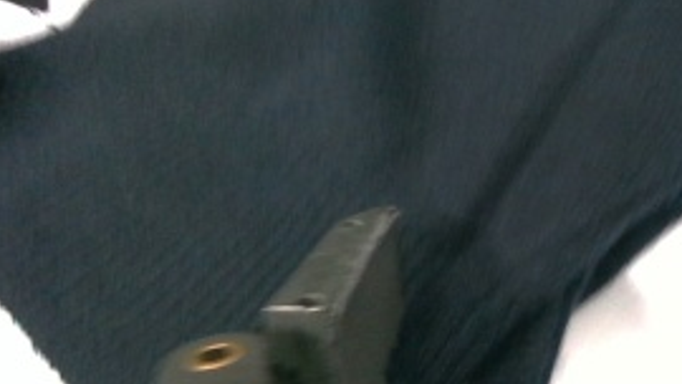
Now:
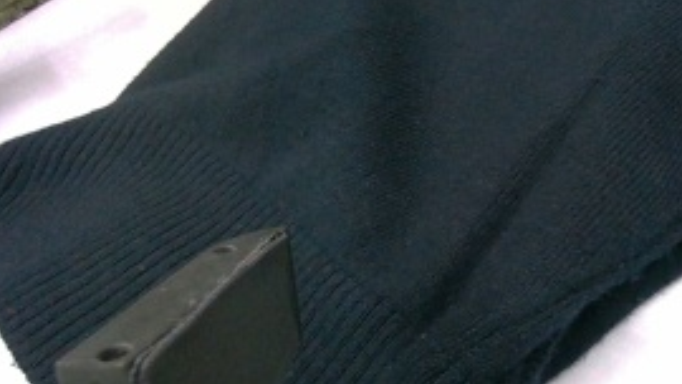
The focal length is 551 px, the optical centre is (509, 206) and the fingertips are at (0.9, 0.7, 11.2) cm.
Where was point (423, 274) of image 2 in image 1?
[450, 196]
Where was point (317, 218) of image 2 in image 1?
[324, 141]
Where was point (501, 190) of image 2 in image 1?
[527, 109]
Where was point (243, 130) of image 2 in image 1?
[228, 46]
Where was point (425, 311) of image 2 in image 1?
[458, 233]
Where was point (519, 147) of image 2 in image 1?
[544, 62]
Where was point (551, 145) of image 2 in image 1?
[580, 60]
